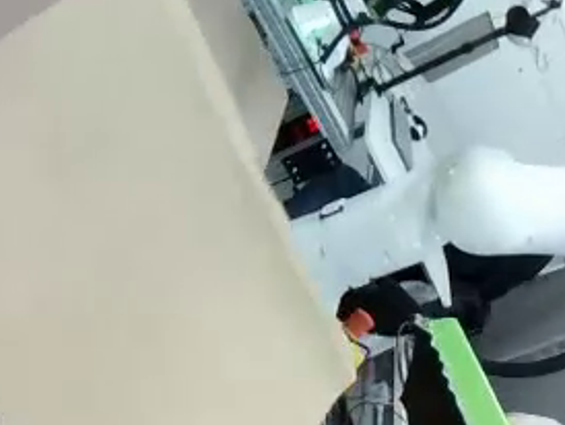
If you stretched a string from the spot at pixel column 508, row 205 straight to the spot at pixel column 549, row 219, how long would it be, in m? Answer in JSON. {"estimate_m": 0.05}
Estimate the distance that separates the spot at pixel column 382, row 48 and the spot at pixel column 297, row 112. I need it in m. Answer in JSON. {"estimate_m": 0.42}
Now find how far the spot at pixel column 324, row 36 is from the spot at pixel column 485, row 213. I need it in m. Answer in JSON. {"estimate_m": 1.21}
